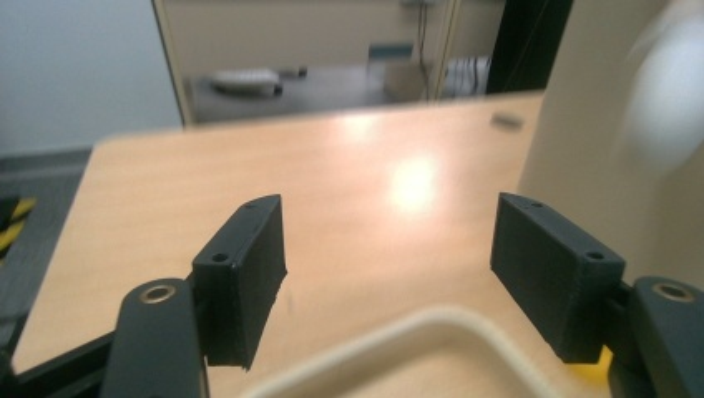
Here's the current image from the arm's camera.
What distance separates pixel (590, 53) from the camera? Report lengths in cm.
19.1 cm
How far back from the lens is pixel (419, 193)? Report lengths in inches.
15.0 in
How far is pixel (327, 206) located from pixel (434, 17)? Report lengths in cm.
145.2 cm
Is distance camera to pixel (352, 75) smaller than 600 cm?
yes
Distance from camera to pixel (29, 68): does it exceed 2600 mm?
no
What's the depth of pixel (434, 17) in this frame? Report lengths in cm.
152.3 cm
